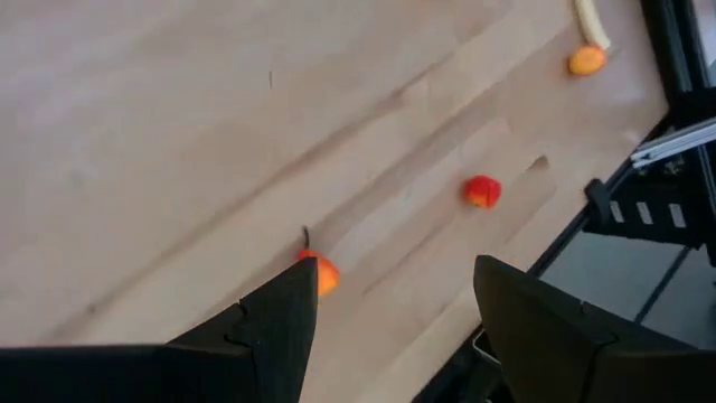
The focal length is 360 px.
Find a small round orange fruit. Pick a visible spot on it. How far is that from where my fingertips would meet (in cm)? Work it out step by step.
Where the fingertips would meet: at (394, 268), depth ≈ 11.0 cm
Small round orange fruit: at (587, 61), depth ≈ 37.3 cm
Forward = object depth - fingertip depth = 37.3 - 11.0 = 26.3 cm
Right of the fingertips ≈ 22.6 cm
Down from the fingertips ≈ -16.9 cm
Distance = √(forward² + right² + down²) = √(26.3² + 22.6² + (-16.9)²) = 38.6 cm
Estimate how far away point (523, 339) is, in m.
0.079
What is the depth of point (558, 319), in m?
0.067
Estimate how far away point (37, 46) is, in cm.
18.6
